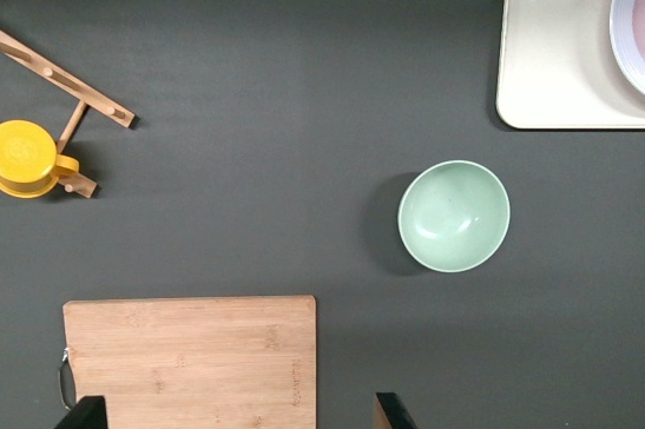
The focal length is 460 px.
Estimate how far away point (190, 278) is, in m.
0.603
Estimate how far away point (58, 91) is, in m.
0.557
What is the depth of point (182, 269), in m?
0.601
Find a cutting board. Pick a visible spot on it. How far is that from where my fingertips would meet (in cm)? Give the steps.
Where the fingertips would meet: at (242, 423), depth ≈ 16.4 cm
Cutting board: at (205, 378), depth ≈ 61.4 cm
Forward = object depth - fingertip depth = 61.4 - 16.4 = 45.0 cm
Right of the fingertips ≈ -7.8 cm
Down from the fingertips ≈ 10.9 cm
Total distance = √(forward² + right² + down²) = √(45.0² + (-7.8)² + 10.9²) = 47.0 cm
